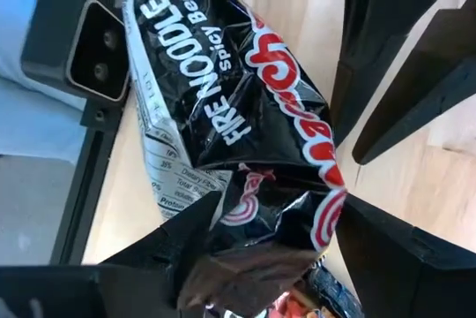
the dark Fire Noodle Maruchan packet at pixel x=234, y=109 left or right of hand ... left
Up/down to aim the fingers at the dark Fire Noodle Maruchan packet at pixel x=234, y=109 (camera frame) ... up
